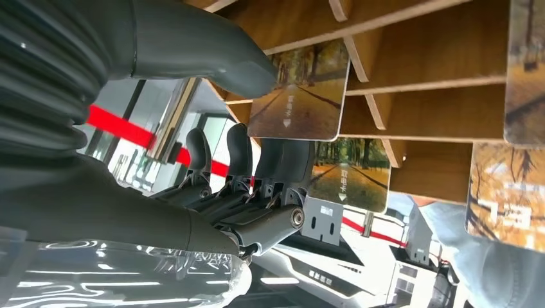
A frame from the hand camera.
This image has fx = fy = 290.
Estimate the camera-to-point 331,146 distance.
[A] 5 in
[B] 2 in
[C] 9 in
[C]
